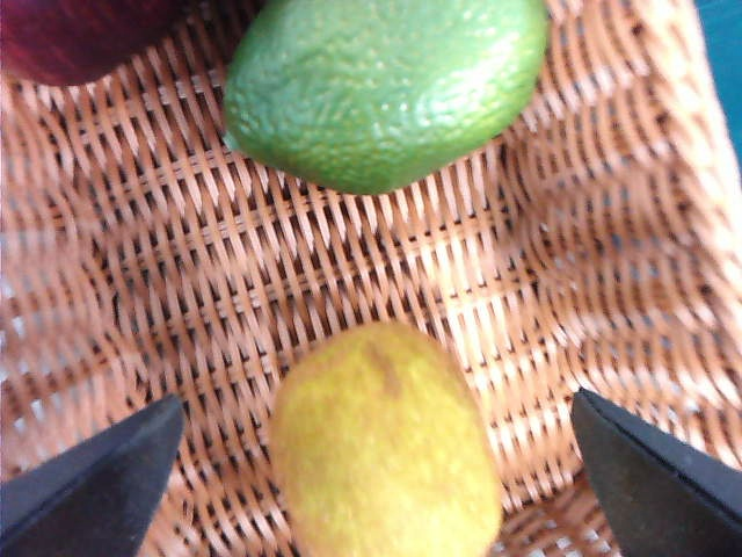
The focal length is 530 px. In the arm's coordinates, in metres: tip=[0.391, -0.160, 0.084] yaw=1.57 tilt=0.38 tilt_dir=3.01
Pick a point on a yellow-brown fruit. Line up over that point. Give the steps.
Yellow-brown fruit: at (383, 446)
Spot straight below the gripper: (383, 402)
Error right in the picture ~ -0.001 m
Error up in the picture ~ -0.011 m
Picture right, in the arm's axes = (cos(yaw), sin(yaw)) = (cos(1.57), sin(1.57)) = (0.001, 1.000)
Picture up, in the arm's axes = (-sin(yaw), cos(yaw)) = (-1.000, 0.001)
Move = error right * picture right + error up * picture up = -0.001 * (0.001, 1.000) + (-0.011) * (-1.000, 0.001) = (0.011, -0.001) m
New position = tip + move = (0.391, -0.160) + (0.011, -0.001) = (0.402, -0.161) m
Distance to move = sqrt(0.011**2 + (-0.001)**2) = 0.011 m
Lined up already (within 0.02 m)? 0.011 < 0.02, so yes
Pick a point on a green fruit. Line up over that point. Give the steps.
Green fruit: at (383, 94)
Spot straight below the gripper: (383, 402)
Error right in the picture ~ 0.000 m
Error up in the picture ~ 0.072 m
Picture right, in the arm's axes = (cos(yaw), sin(yaw)) = (cos(1.57), sin(1.57)) = (0.001, 1.000)
Picture up, in the arm's axes = (-sin(yaw), cos(yaw)) = (-1.000, 0.001)
Move = error right * picture right + error up * picture up = 0.000 * (0.001, 1.000) + 0.072 * (-1.000, 0.001) = (-0.072, 0.000) m
New position = tip + move = (0.391, -0.160) + (-0.072, 0.000) = (0.319, -0.160) m
Distance to move = sqrt((-0.072)**2 + 0.000**2) = 0.072 m
Lined up already (within 0.02 m)? 0.072 >= 0.02, so no
